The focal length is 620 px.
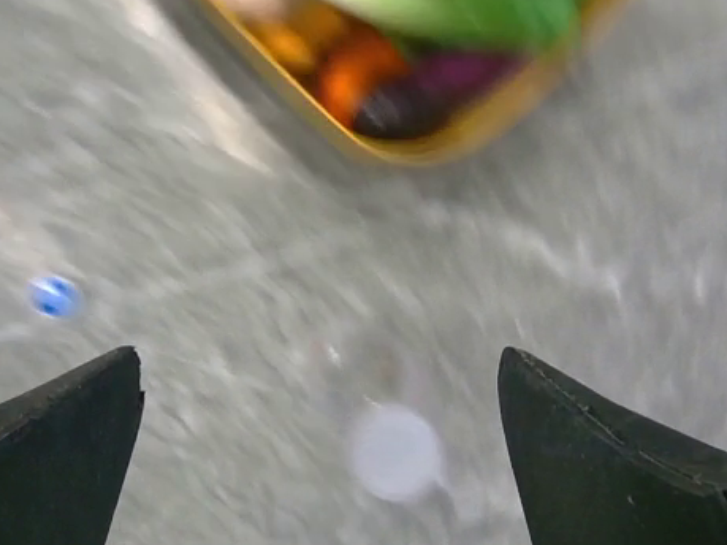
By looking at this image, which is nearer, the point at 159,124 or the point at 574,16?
the point at 574,16

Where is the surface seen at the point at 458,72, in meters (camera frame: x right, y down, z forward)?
(0.052, -0.110, 0.346)

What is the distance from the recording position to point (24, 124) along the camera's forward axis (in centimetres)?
41.3

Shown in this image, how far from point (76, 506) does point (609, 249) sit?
426 mm

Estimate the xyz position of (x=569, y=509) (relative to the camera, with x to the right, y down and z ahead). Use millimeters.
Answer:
(34, 39, 104)

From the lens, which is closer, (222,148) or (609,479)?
(609,479)

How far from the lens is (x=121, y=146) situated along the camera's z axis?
421 mm

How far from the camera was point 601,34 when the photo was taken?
0.461 m

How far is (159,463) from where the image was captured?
1.391 ft

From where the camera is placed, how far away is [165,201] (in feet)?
1.393

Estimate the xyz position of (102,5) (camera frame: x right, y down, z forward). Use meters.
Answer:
(-0.179, -0.182, 0.419)

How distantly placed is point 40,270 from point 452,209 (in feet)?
0.946

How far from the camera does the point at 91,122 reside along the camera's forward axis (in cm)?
41.8

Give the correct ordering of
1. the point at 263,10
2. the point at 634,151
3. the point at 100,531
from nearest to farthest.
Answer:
the point at 100,531, the point at 263,10, the point at 634,151

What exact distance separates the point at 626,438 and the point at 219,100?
0.392 meters

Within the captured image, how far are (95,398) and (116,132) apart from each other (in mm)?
344

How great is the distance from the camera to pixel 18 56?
0.413m

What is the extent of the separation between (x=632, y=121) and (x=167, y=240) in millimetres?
346

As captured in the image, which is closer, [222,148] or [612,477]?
[612,477]

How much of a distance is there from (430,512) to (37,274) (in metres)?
0.322

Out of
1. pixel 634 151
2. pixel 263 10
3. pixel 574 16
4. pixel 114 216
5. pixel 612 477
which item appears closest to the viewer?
pixel 612 477

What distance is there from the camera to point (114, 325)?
0.420m

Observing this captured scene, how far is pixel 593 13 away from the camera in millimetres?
316
